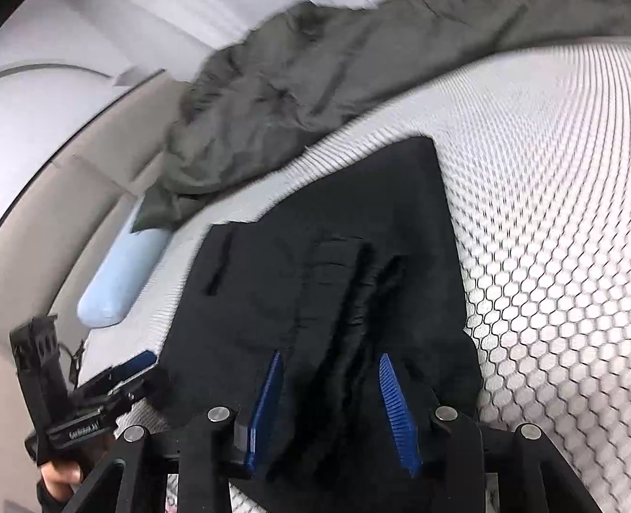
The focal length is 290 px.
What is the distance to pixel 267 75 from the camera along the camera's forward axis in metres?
0.622

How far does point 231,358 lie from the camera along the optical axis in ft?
0.689

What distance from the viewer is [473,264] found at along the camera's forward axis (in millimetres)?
160

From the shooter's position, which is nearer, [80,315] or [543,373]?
[543,373]

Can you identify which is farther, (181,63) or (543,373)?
(181,63)

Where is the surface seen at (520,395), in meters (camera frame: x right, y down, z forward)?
(0.092, 0.060, 0.096)

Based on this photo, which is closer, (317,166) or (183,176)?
(317,166)

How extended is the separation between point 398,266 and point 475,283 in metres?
0.048

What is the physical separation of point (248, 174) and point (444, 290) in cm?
55.6

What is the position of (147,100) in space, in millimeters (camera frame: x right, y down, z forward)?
(-1066, -1015, 1452)

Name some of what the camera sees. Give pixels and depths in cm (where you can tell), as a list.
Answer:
- black pants [331,263]
- light blue pillow [122,277]: 77.0 cm

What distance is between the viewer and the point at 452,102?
1.052ft

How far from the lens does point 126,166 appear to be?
1.290 m

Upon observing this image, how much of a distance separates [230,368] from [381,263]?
0.136 meters

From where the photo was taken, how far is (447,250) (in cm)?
16.3

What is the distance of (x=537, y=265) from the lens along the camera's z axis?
129 mm

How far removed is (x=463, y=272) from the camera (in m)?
0.161

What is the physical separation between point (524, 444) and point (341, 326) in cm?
11.9
